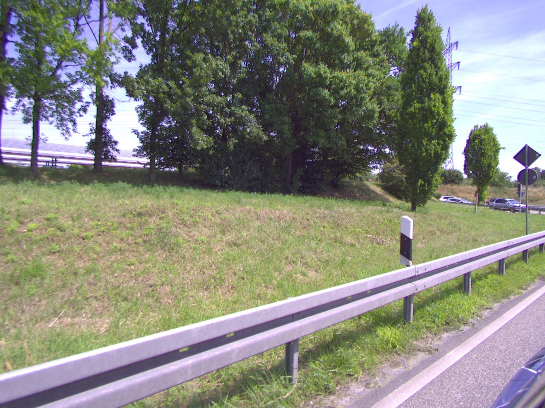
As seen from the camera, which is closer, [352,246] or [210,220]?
[210,220]

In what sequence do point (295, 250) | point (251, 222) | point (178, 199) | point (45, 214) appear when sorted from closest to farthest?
1. point (45, 214)
2. point (295, 250)
3. point (251, 222)
4. point (178, 199)

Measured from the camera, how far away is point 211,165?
16.2 metres

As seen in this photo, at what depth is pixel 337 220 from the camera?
37.2 ft

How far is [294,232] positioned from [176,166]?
9.70 m

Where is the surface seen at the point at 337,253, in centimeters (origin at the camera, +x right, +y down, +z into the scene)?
(160, 118, 847)

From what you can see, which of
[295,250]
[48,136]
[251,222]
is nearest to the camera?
[295,250]

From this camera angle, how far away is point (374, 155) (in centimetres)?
2445

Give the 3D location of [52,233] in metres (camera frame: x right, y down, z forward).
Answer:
(-3.96, 0.52, 5.97)

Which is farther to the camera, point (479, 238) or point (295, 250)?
point (479, 238)

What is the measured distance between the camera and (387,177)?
104 feet

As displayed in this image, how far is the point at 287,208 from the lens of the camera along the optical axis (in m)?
10.9

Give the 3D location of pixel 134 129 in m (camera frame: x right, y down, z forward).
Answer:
(-6.45, -3.37, 15.48)

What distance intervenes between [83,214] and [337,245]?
241 inches

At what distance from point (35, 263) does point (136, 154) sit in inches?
430

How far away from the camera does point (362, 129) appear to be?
18074mm

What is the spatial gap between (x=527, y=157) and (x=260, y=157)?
37.2 ft

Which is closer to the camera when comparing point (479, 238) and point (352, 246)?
point (352, 246)

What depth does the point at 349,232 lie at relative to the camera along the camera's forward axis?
10468 mm

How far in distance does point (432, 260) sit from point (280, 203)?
474 cm

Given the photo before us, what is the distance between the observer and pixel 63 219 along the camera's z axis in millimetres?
6561

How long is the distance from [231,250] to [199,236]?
829 mm

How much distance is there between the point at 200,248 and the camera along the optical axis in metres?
6.94
